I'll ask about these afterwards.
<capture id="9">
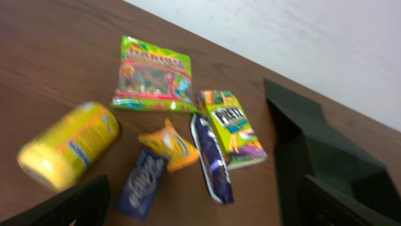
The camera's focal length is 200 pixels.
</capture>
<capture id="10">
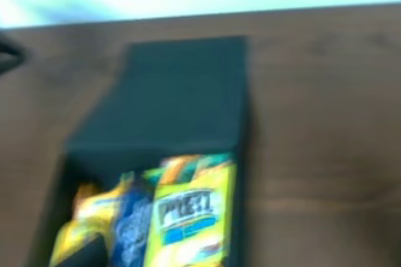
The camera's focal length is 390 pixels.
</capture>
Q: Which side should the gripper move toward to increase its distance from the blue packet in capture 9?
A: right
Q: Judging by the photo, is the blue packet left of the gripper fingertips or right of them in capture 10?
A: left
